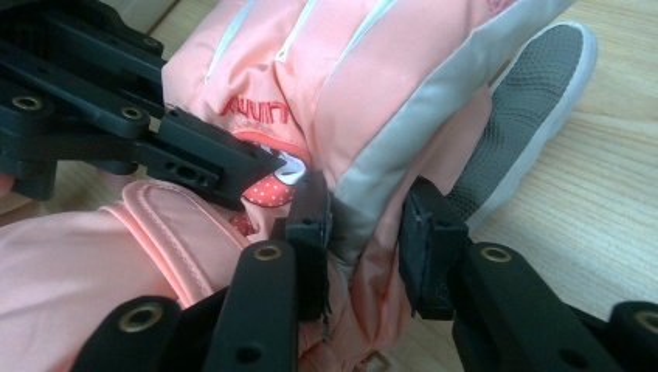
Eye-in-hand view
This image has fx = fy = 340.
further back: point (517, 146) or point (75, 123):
Point (517, 146).
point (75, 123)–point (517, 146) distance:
13.1 centimetres.
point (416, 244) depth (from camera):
7.9 centimetres.
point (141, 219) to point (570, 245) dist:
13.8 centimetres.
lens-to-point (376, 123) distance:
7.2 centimetres.
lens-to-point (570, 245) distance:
12.0 centimetres.
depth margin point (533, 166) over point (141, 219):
5.1 centimetres.
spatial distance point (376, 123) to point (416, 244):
3.0 centimetres.
